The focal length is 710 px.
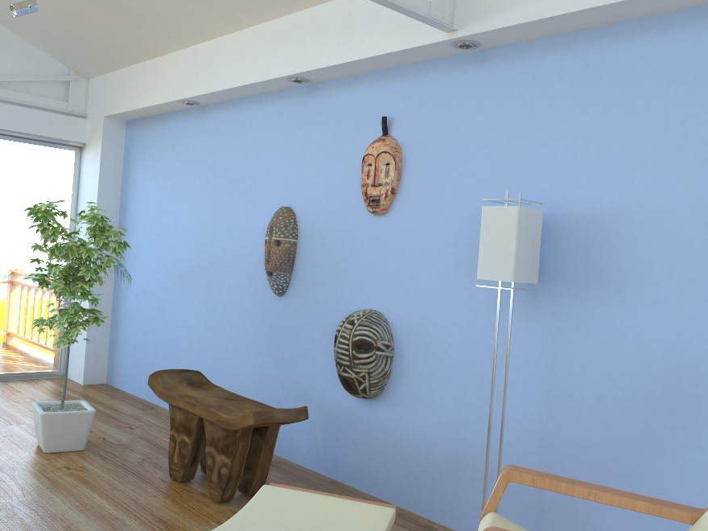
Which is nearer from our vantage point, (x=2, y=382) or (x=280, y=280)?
(x=280, y=280)

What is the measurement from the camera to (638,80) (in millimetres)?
2748

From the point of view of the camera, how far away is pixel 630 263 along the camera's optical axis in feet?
8.98

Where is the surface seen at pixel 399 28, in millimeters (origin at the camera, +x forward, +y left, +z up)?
(3396, -217, 1131)

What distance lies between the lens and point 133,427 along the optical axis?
4585 mm

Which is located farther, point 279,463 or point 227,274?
point 227,274

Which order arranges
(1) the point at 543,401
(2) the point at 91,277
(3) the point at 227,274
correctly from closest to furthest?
(1) the point at 543,401 < (2) the point at 91,277 < (3) the point at 227,274

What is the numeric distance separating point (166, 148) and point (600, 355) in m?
3.73

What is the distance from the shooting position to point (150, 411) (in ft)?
16.6

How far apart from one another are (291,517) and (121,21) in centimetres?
385

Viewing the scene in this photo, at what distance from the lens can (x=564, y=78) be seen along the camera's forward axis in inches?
117

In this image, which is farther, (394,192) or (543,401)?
(394,192)

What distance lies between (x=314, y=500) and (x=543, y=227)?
149cm

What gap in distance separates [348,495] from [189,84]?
287 cm

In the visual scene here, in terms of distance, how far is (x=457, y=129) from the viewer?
337cm

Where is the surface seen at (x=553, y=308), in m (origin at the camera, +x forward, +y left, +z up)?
(2.96, -0.82, -0.18)

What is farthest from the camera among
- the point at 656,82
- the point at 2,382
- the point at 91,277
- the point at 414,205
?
the point at 2,382

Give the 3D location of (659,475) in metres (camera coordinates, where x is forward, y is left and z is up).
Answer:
(2.62, -1.10, -0.76)

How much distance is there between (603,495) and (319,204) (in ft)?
7.91

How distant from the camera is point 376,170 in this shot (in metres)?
3.66

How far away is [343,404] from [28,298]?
335 cm

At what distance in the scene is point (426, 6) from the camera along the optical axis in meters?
3.03

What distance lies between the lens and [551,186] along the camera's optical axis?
2.99m
